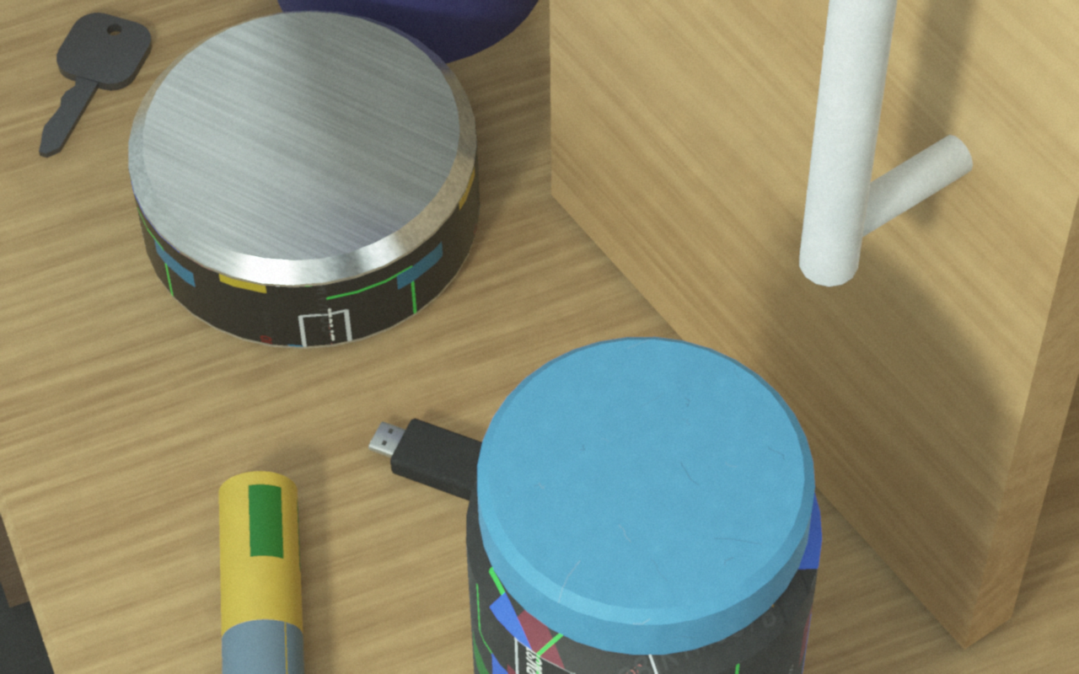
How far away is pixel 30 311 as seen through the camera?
0.68 meters

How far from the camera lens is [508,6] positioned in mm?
724

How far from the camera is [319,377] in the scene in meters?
0.67

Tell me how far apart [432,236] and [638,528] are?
0.19 metres

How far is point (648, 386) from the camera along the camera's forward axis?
0.50m

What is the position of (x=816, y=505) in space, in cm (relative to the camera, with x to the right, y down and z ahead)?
(5.1, 3.1, 50.8)

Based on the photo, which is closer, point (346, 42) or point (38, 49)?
point (346, 42)

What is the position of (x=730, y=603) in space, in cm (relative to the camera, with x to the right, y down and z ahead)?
(3.3, 4.6, 47.6)

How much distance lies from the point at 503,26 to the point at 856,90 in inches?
10.89

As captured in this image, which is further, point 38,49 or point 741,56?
point 38,49

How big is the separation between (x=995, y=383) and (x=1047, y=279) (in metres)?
0.04

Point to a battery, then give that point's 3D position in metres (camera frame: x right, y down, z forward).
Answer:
(260, 575), at (-0.063, 0.054, 0.620)

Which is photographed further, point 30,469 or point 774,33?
point 30,469

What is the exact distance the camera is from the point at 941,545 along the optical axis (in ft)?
1.99

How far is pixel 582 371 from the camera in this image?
50.2 cm

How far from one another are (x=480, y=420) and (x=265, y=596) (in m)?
0.08

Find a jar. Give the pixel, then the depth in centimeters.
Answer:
(642, 519), 48.4 centimeters

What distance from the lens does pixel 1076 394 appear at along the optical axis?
66.8 centimetres

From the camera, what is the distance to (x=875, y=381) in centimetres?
59.4
